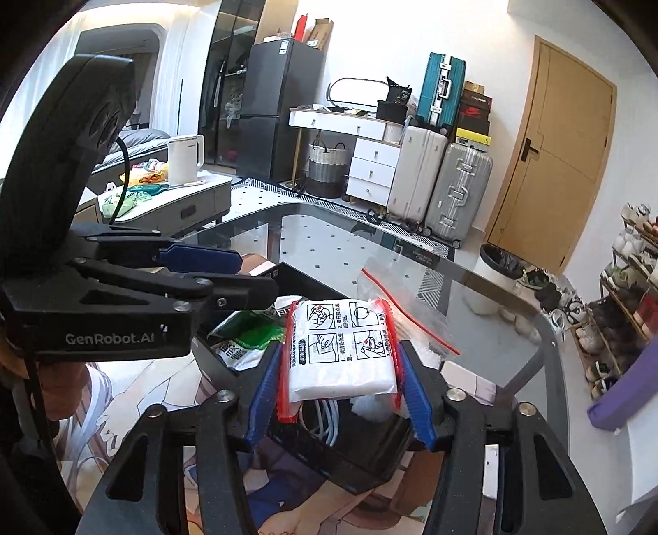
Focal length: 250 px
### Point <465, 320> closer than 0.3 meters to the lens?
no

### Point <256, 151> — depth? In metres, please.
2.03 meters

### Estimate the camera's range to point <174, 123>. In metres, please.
2.24 meters

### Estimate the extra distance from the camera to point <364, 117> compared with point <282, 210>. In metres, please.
0.98 meters

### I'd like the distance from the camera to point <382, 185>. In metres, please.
1.79 meters

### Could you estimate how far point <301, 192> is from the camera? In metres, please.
2.06 meters

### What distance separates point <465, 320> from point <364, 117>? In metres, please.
1.76 meters

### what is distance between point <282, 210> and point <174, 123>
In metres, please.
3.25 meters

